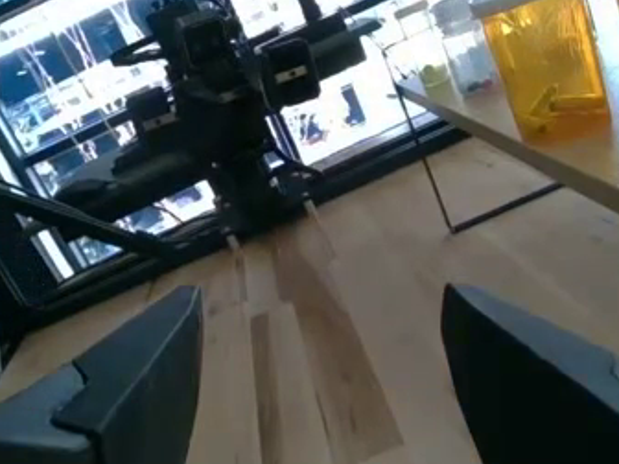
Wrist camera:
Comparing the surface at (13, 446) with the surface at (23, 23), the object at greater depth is the surface at (23, 23).
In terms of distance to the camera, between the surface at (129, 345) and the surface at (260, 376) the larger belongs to the surface at (260, 376).
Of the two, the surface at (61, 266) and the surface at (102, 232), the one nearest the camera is the surface at (102, 232).
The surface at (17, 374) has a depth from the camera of 0.666 m.
